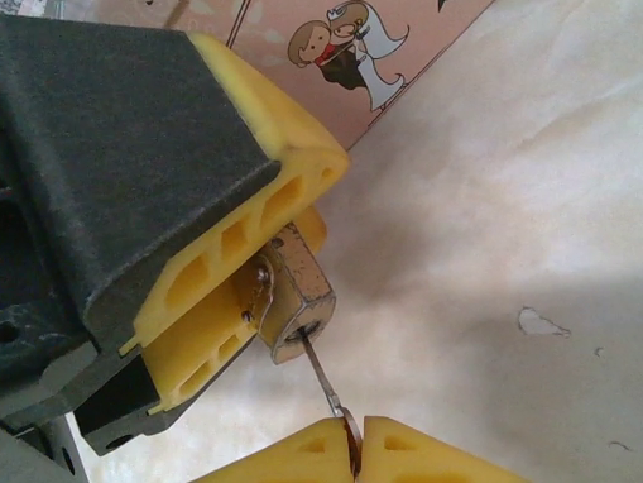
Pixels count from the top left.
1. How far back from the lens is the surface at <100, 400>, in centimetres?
10.5cm
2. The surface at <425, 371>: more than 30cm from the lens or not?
Nope
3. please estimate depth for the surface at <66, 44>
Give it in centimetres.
8.7cm
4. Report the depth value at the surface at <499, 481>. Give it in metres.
0.066m
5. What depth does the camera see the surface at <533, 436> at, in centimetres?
10.0cm
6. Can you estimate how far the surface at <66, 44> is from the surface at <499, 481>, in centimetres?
9.7cm
